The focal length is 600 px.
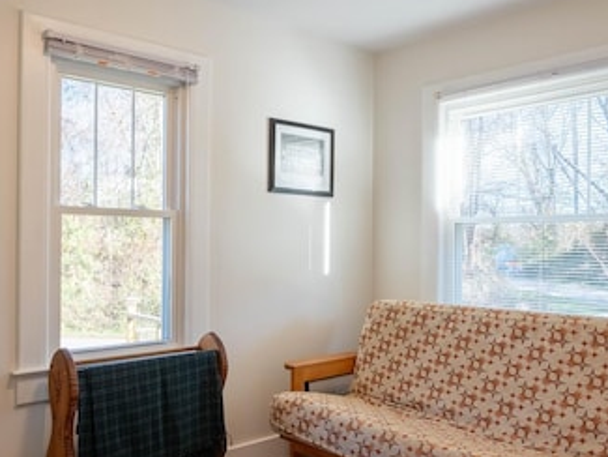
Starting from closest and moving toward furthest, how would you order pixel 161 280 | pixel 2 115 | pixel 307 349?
pixel 2 115 < pixel 161 280 < pixel 307 349

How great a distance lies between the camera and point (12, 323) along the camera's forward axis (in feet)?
7.86

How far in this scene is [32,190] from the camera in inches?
96.3

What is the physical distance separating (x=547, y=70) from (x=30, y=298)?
8.93ft

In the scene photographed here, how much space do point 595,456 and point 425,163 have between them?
1.88m

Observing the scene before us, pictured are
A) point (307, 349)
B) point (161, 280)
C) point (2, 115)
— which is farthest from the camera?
point (307, 349)

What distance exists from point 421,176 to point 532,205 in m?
0.68

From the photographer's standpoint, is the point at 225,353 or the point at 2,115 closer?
the point at 2,115

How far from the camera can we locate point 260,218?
3.34 meters

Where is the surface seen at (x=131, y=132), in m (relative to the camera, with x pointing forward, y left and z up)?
(2.87, 0.84, 0.46)

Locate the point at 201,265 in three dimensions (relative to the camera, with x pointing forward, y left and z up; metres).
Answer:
(3.03, 0.53, -0.19)

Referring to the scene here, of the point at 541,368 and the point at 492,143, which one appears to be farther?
the point at 492,143

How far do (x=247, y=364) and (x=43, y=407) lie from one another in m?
1.13

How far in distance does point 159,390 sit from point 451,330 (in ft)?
4.69

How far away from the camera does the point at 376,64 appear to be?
4.00m

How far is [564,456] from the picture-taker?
2418 millimetres

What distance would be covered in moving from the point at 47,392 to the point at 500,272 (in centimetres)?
242

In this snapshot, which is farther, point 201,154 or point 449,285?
point 449,285

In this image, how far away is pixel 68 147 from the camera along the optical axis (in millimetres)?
2639

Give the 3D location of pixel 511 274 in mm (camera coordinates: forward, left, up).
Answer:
(3381, -1117, -254)

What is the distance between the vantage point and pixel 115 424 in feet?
8.04

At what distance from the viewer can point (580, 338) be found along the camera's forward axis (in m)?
2.62

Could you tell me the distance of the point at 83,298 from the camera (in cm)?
267
